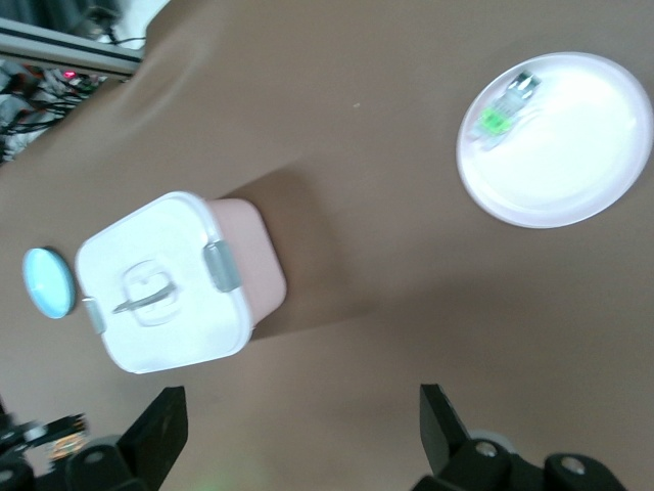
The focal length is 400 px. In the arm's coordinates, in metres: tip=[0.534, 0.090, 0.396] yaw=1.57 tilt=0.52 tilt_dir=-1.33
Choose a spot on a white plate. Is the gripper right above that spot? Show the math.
White plate: pixel (577, 148)
Spot straight below the gripper: (470, 229)
Offset right in the image ≈ 0.107 m
Offset up in the image ≈ 0.098 m
Image right, in the arm's axes = (cos(yaw), sin(yaw)) = (cos(1.57), sin(1.57)) = (0.001, 1.000)
Image up, in the arm's axes = (-sin(yaw), cos(yaw)) = (-1.000, 0.001)
Move = offset right × image right + offset up × image up = 0.107 × (0.001, 1.000) + 0.098 × (-1.000, 0.001) = (-0.098, 0.107) m
Target = tip + move = (0.534, 0.090) + (-0.098, 0.107) = (0.436, 0.197) m
Length of the move = √((-0.098)² + 0.107²) = 0.145 m
Lined up (within 0.02 m)? 0.145 ≥ 0.02, so no
